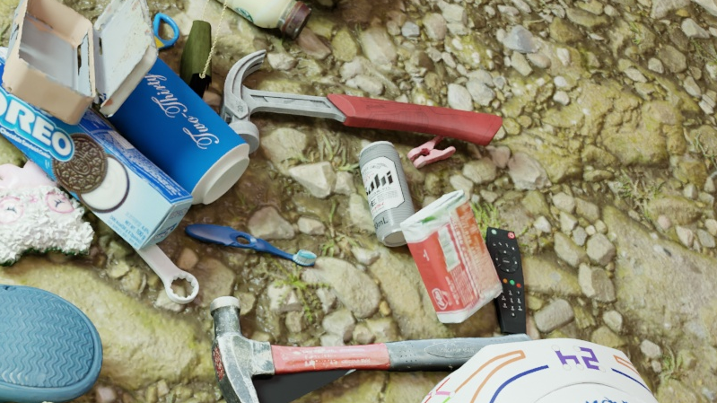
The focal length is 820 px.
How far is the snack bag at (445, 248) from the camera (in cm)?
81.7
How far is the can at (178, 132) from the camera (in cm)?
79.4
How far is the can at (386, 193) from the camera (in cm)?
85.6
